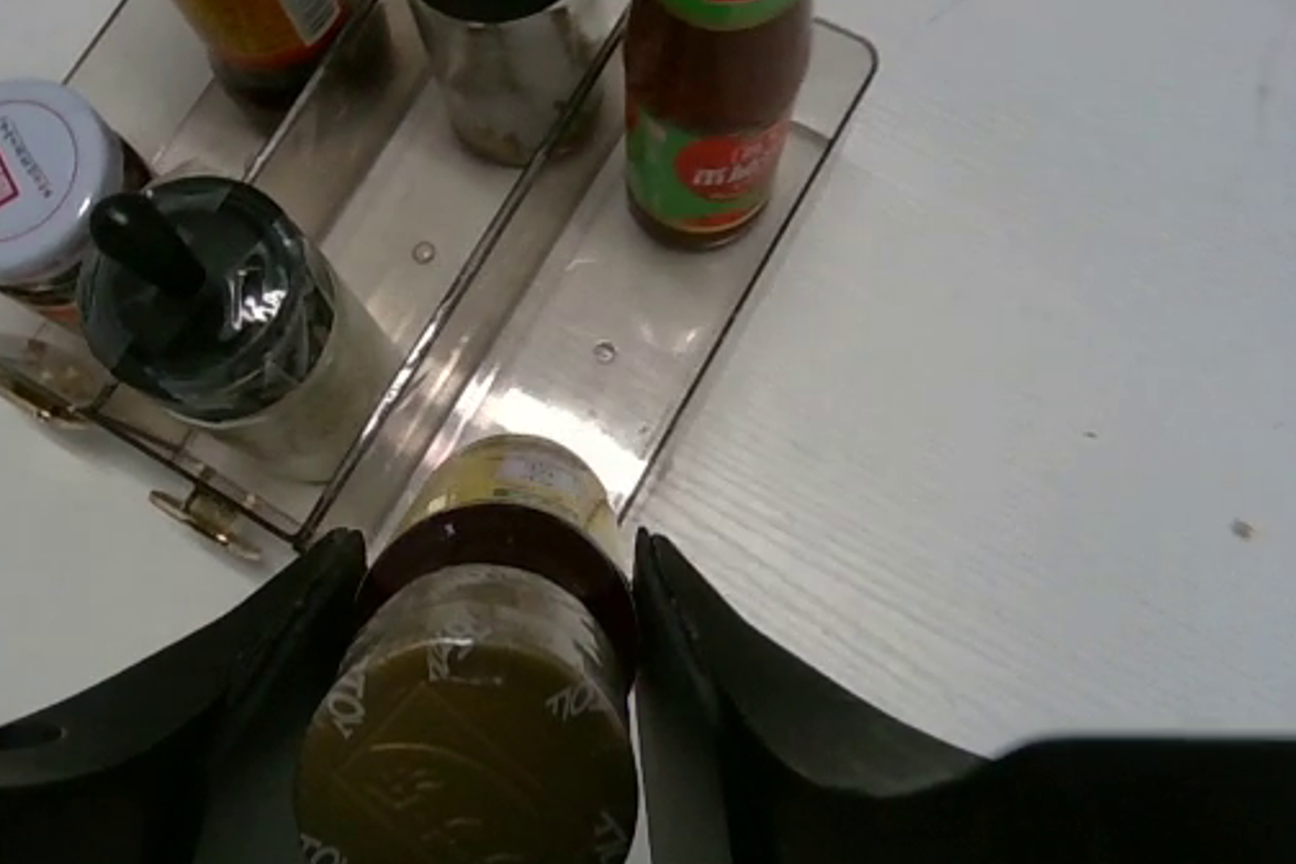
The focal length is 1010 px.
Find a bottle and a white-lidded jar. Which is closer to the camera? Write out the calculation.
Bottle: pixel (716, 50), depth ≈ 25.1 cm
White-lidded jar: pixel (14, 171), depth ≈ 28.6 cm
Depths: 25.1 < 28.6
Closer to the camera: bottle
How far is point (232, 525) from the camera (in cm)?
32.1
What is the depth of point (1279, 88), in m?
0.36
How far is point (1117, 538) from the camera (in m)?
0.33
